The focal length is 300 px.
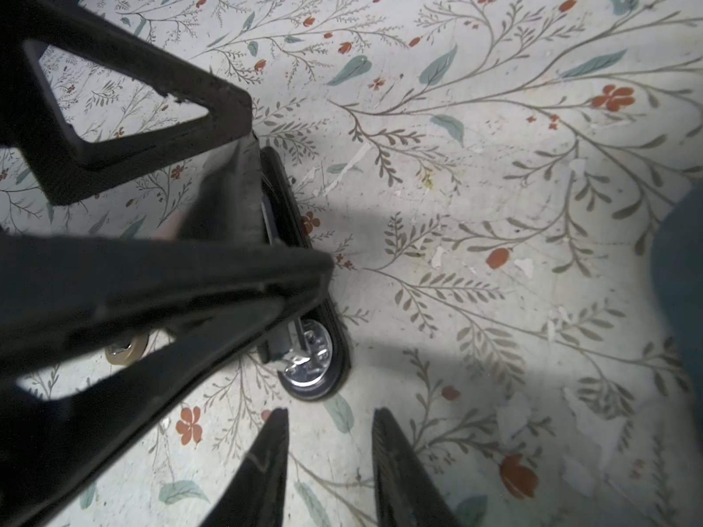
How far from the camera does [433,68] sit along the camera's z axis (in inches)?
7.45

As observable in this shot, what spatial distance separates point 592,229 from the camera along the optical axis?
5.30 inches

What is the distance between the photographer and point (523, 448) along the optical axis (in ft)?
0.384

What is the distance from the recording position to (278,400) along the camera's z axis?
14.8 centimetres

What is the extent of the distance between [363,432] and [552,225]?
121mm

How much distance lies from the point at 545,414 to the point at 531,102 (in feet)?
0.467

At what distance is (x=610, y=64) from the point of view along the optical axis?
157 millimetres

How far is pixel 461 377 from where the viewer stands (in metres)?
0.130

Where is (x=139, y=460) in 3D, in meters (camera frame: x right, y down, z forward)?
(-0.117, 0.102, 0.158)

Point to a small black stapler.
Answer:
[289,273]

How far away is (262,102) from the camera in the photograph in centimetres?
22.8

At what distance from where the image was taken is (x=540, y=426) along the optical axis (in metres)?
0.118

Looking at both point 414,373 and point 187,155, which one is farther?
point 414,373

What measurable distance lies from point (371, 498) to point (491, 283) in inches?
3.91

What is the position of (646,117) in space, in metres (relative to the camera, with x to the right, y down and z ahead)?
(0.134, -0.062, 0.144)

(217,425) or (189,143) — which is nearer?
(189,143)

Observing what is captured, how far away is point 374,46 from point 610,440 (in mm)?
239
